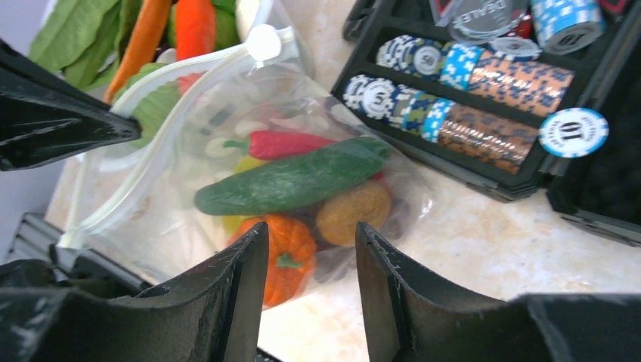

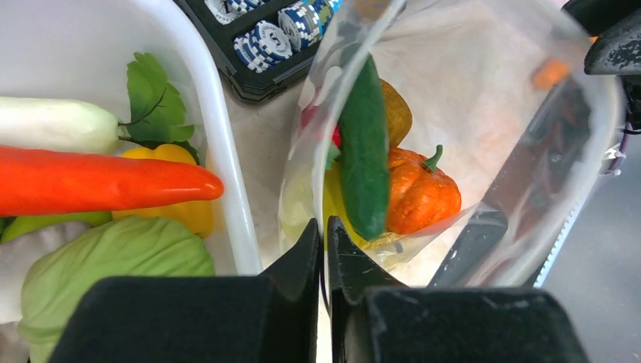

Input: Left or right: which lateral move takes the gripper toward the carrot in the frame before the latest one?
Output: Left
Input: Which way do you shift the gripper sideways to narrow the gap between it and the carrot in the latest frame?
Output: Left
